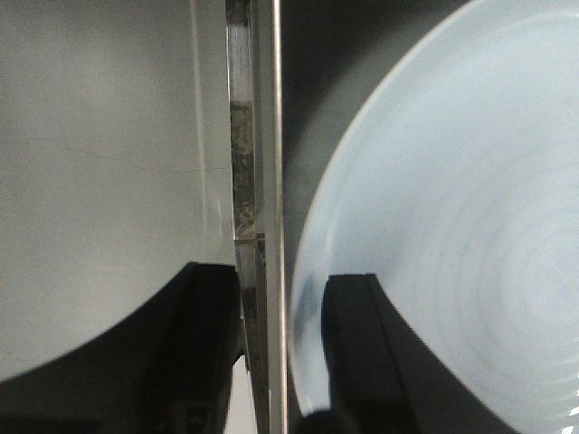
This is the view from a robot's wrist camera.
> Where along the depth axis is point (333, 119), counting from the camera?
12.6 centimeters.
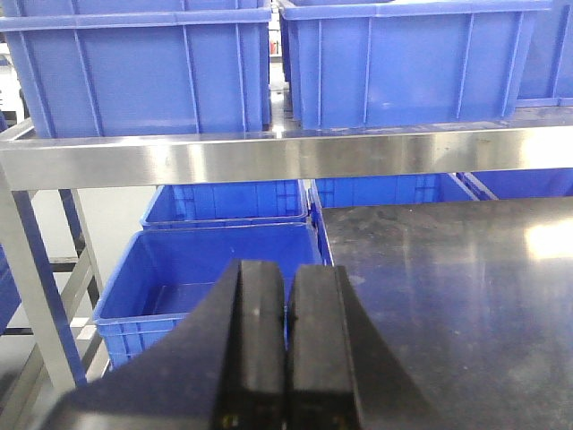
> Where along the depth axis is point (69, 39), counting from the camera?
55.9 centimeters.
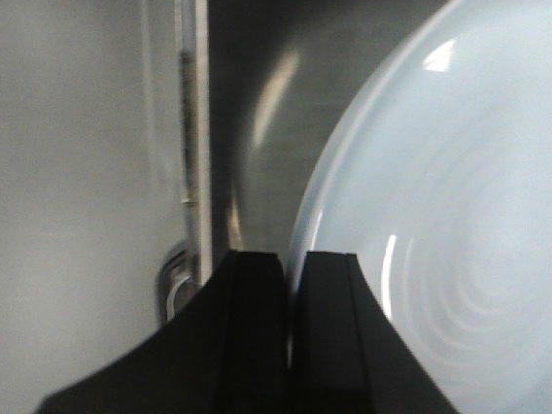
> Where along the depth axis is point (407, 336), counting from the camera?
15.6 centimeters.
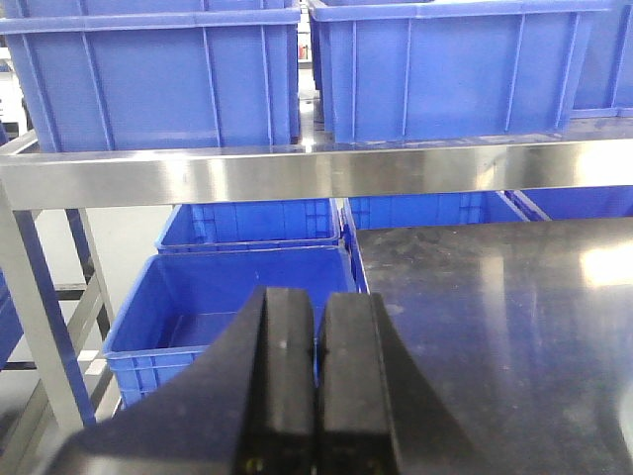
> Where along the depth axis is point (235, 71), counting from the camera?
58.0 centimeters.
